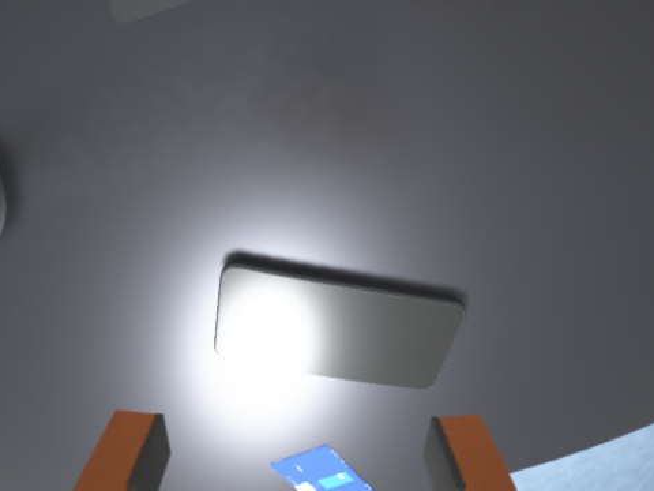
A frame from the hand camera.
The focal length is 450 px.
Question: The card at [319, 472]: how much farther than the point at [553, 62], in mm?
Answer: 137 mm.

Question: what's the real distance the point at [423, 315] to the card at [319, 472]
I need it in mm.
Answer: 176 mm.

Question: Estimate the camera's range to the point at [139, 240]. I need it in mm.
Answer: 249 mm.

Question: What's the length of the vector from the point at [139, 240] to the point at [319, 217], in mm?
Answer: 106 mm.

Question: Between the point at [617, 57] and the point at [553, 62], what's the distance, in mm?
Answer: 43 mm.

Question: What depth would a depth sensor at the camera report for the point at [319, 217], in mm?
Answer: 242 mm.

Question: How far is the point at [273, 341] from me, looking through this camera, in mm?
Answer: 269 mm.

Question: Distance of the point at [273, 341] relative to the point at [64, 214], in mm?
Answer: 150 mm.

